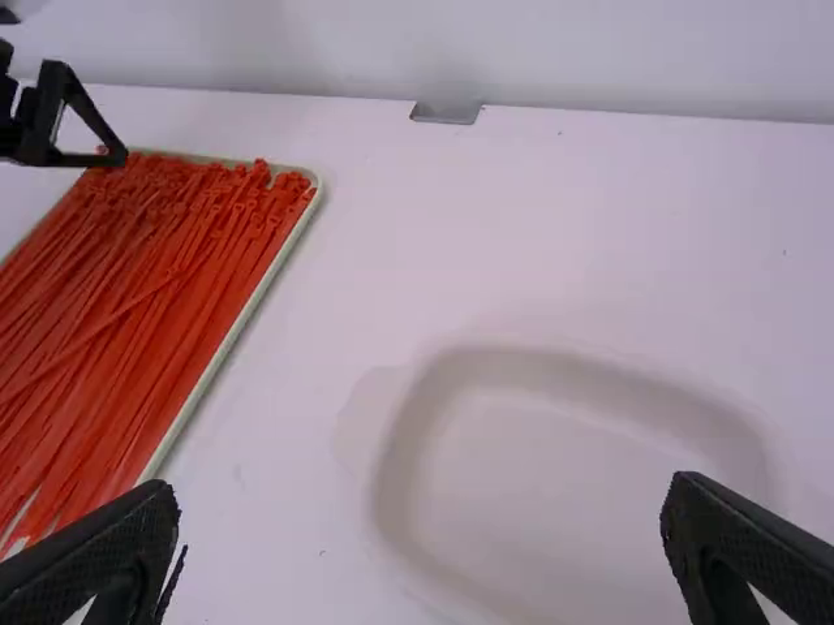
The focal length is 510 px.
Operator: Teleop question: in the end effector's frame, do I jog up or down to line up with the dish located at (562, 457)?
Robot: down
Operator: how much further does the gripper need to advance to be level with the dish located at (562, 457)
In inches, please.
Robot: 6
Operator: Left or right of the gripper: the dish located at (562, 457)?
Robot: right
